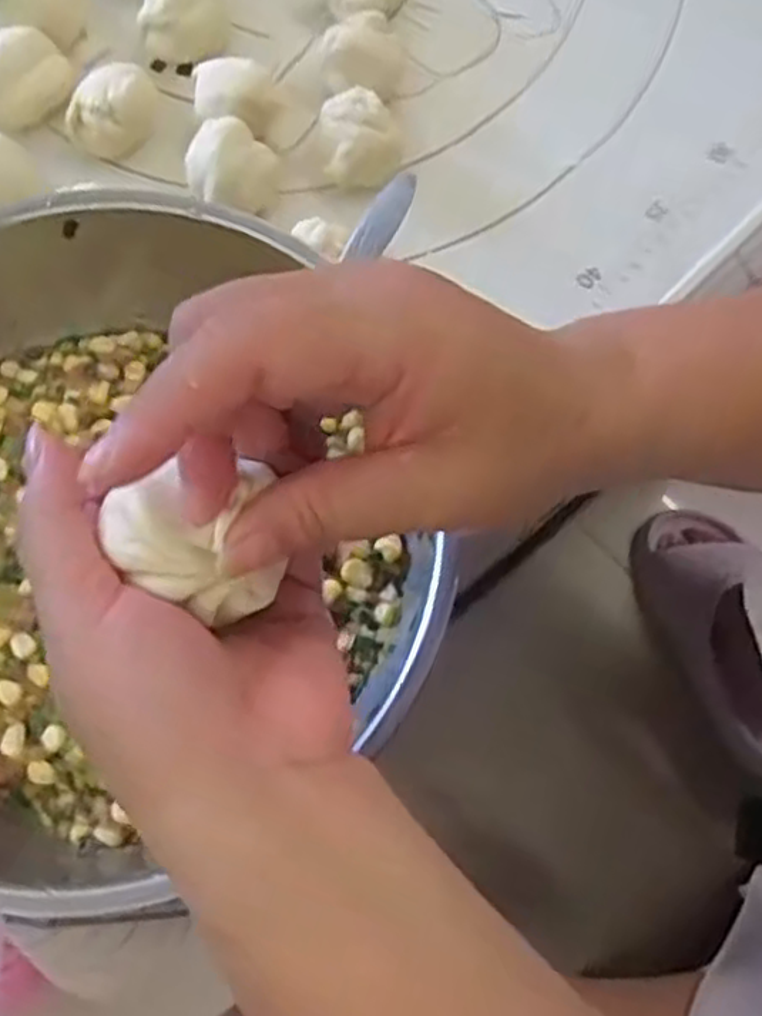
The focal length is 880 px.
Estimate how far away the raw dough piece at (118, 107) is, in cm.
43.9
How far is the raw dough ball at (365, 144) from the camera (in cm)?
43.2
